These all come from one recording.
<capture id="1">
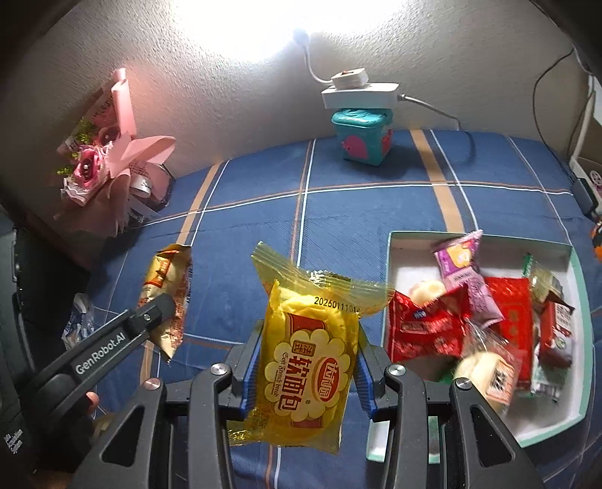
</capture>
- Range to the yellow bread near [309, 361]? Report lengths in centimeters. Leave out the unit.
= 8.6
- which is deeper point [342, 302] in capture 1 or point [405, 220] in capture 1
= point [405, 220] in capture 1
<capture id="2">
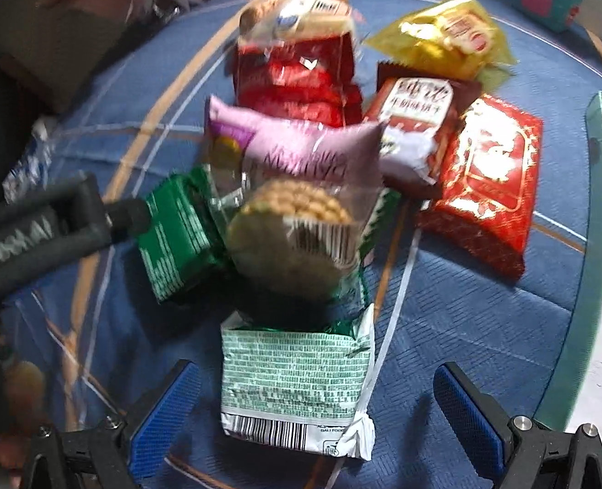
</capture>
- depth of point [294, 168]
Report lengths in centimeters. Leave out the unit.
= 10.3
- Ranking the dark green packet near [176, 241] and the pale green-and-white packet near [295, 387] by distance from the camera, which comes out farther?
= dark green packet
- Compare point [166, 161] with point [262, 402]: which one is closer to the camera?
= point [262, 402]
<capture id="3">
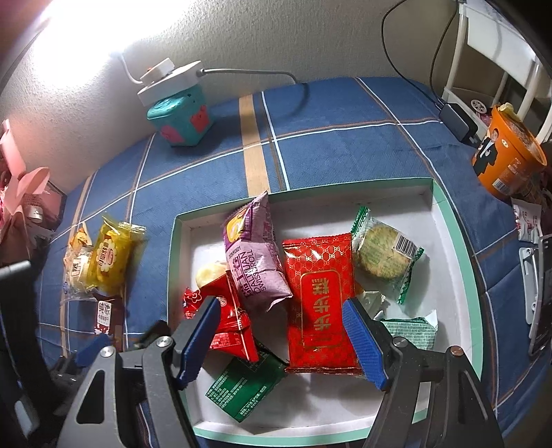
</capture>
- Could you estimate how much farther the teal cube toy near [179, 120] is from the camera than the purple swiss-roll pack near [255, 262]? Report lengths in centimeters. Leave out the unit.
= 8.5
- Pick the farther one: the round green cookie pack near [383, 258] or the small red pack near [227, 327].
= round green cookie pack
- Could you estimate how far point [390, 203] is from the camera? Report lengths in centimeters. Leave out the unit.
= 20.6
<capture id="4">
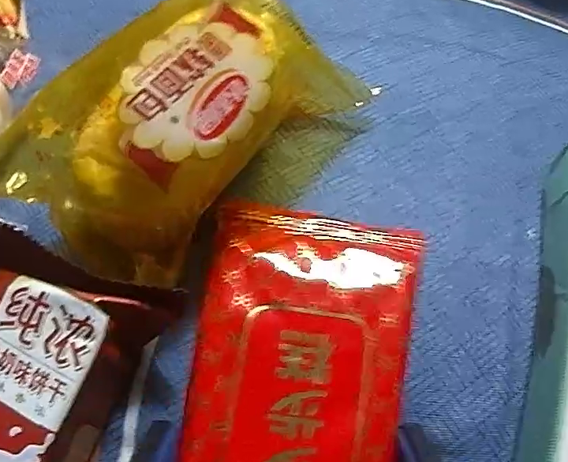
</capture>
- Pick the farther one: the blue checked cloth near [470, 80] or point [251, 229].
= blue checked cloth near [470, 80]
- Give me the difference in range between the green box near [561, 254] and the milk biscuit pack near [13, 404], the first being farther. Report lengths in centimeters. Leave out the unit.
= 2.4
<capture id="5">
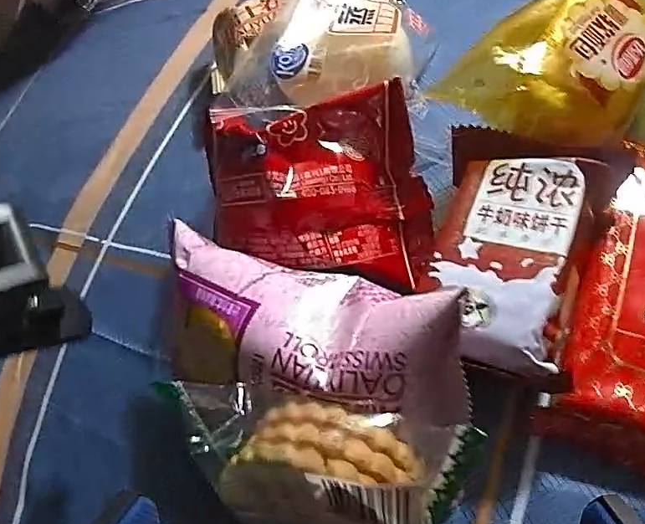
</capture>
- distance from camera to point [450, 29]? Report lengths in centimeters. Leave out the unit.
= 22.5
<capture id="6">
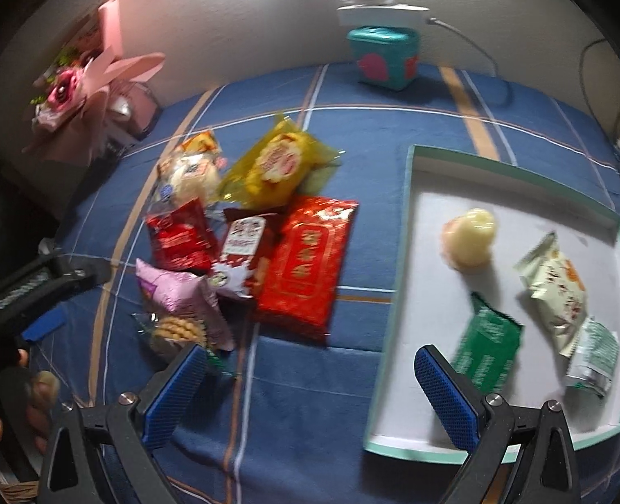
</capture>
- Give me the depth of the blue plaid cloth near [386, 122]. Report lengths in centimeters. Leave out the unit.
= 24.7
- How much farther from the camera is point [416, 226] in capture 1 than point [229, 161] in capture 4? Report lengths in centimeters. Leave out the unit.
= 14.0
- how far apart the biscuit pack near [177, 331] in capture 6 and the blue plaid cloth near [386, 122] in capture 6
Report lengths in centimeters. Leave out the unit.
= 28.3
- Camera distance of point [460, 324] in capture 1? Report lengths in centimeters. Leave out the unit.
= 16.1
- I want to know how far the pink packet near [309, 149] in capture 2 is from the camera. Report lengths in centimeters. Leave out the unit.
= 10.4
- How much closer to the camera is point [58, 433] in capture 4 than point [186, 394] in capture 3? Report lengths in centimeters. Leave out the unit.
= 6.2
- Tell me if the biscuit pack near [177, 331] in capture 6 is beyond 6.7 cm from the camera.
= yes
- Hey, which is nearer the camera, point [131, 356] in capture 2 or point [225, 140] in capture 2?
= point [225, 140] in capture 2
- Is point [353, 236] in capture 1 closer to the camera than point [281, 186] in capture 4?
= no
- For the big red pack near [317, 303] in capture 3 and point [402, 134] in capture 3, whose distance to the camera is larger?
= point [402, 134] in capture 3
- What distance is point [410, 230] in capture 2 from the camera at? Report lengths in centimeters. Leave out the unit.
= 12.7
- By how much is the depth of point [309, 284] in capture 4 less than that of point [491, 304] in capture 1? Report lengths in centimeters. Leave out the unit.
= 3.4
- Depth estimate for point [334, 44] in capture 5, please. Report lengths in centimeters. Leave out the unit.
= 17.0
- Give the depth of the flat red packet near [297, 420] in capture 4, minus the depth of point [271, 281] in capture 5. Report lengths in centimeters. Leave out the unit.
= -3.3
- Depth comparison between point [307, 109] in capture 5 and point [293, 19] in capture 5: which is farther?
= point [293, 19] in capture 5
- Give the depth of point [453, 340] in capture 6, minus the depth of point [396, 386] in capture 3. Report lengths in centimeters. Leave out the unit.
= 10.1
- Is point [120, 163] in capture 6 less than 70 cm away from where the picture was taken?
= yes
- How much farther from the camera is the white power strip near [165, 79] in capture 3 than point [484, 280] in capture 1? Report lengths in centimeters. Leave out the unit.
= 2.9
